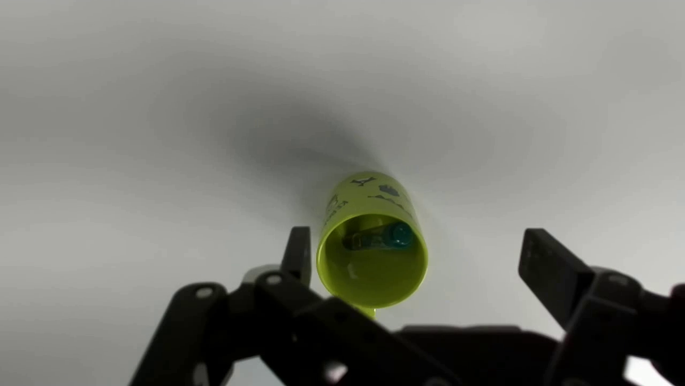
Say which is nearer to the lens: the green marker @ (375, 238) or pixel (159, 305).

The green marker @ (375, 238).

Estimate the real-world distance between pixel (135, 101) and pixel (101, 114). Use centimetres.

3.6 centimeters.

Tell me: pixel (135, 101) or pixel (489, 276), which is nearer the camera?

Pixel (135, 101).

Is it more than 20 centimeters from the camera to pixel (591, 203)?

Yes.

What is the distance between the camera and pixel (669, 56) in centimetres?

32.4 centimeters.

For this image, determine the depth of pixel (101, 114). Use centimetres.

36.0 centimeters.

